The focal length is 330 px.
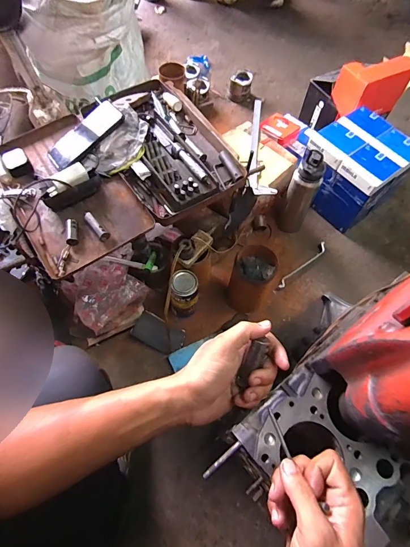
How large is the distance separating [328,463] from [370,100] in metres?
1.085

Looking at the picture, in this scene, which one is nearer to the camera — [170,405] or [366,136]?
[170,405]

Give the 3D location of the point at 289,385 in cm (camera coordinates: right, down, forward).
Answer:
(14.8, 19.7, 57.3)

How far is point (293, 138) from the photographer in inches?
42.46

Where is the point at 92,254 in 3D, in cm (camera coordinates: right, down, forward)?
(-20.2, -3.4, 58.4)

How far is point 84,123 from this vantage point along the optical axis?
0.678 meters

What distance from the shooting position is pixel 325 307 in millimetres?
912

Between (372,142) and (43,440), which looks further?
(372,142)

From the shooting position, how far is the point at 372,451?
49.5 cm

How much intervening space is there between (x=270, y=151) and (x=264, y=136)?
0.072 meters

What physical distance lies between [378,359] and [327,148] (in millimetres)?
726

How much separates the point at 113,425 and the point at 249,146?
0.850 metres

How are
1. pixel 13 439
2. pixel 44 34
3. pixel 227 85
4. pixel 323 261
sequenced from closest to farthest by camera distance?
pixel 13 439
pixel 44 34
pixel 323 261
pixel 227 85

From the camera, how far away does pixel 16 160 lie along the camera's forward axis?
0.645m

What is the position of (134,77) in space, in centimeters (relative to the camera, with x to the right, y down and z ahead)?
(-20.7, -57.4, 95.9)

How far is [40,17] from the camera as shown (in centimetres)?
75.2

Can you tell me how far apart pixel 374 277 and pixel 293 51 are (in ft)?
3.818

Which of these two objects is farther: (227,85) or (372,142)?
(227,85)

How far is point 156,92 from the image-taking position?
762 millimetres

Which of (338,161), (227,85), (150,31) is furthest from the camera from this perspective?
(150,31)

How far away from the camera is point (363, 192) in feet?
2.935

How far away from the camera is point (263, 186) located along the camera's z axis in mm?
894

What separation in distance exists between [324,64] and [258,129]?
0.788 meters
